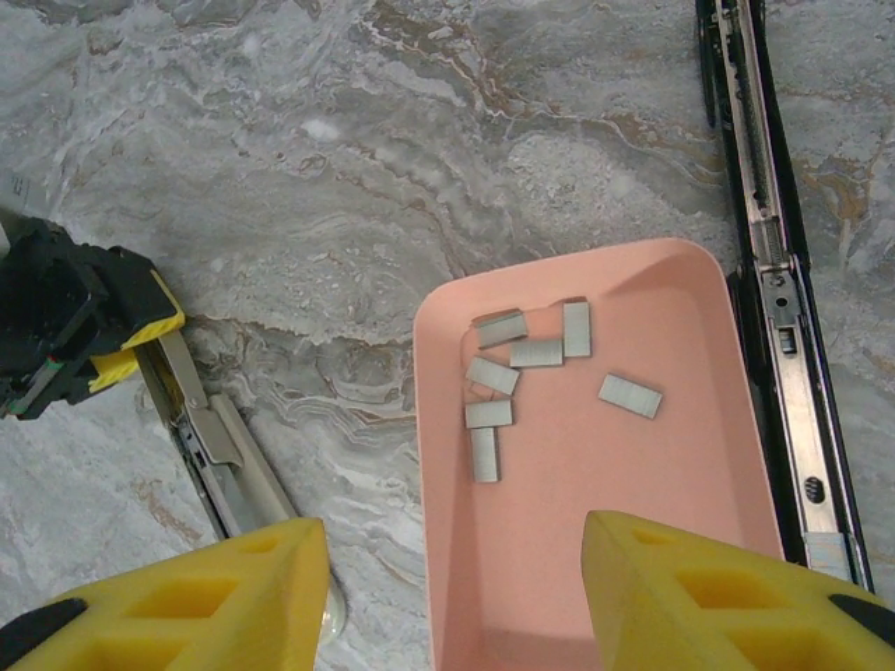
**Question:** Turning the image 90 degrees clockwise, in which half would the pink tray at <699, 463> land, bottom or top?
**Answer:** bottom

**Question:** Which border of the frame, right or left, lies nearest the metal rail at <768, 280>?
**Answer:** right

